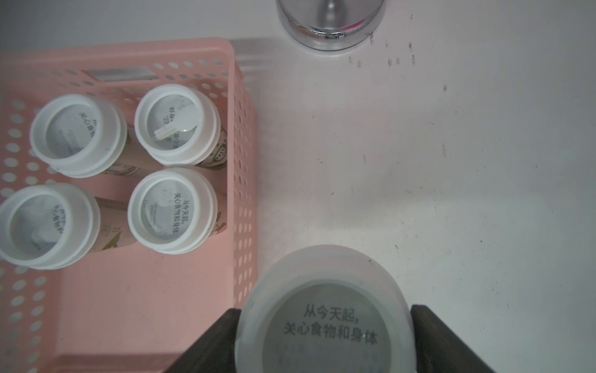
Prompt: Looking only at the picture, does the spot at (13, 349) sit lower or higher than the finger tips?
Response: Lower

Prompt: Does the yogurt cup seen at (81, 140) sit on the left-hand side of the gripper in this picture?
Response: Yes

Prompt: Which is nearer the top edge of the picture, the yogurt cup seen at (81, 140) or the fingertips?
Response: The yogurt cup seen at (81, 140)

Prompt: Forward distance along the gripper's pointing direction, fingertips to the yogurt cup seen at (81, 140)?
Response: ~12.8 centimeters

